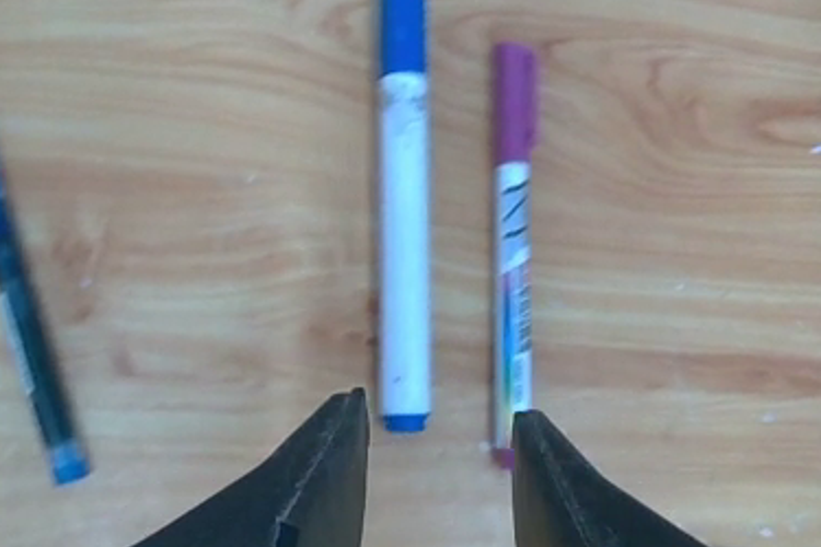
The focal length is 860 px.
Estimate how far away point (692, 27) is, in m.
0.309
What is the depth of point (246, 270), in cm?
26.8
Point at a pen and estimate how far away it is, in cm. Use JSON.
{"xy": [20, 309], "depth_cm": 24.5}
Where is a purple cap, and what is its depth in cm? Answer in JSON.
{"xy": [517, 68], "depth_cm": 28.1}
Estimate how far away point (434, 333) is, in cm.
27.9
